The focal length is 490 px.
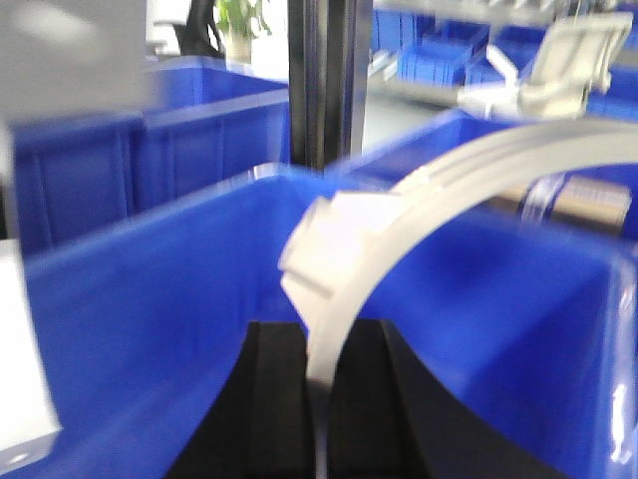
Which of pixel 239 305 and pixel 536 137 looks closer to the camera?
pixel 536 137

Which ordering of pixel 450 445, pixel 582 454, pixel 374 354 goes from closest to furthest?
pixel 450 445 → pixel 374 354 → pixel 582 454

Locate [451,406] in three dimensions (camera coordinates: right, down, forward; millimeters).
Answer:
(22, 30, 81)

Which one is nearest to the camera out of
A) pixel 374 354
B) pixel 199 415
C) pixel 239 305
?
pixel 374 354

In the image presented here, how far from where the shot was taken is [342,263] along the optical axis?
11.9 cm

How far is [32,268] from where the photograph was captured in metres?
0.302

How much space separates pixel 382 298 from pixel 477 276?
0.094m

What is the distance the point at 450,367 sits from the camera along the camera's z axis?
1.542ft

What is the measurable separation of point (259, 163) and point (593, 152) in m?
0.742

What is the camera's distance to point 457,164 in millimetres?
119

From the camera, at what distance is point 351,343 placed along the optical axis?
0.337ft

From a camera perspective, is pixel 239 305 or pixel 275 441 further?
pixel 239 305

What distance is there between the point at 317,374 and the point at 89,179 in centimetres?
56.0

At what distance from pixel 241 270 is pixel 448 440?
1.415ft

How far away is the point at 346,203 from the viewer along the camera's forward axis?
0.131 meters

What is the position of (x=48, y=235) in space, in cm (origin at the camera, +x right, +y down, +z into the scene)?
(-30.4, 1.1, 55.9)

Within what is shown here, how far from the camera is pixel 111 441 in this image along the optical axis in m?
0.376

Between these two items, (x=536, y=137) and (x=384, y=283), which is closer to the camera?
(x=536, y=137)

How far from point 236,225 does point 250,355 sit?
0.372 metres

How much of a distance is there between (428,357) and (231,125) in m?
0.460

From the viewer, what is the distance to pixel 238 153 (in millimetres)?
782

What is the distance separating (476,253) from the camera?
42.8cm

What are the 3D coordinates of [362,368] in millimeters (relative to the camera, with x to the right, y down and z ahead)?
(9, 28, 97)
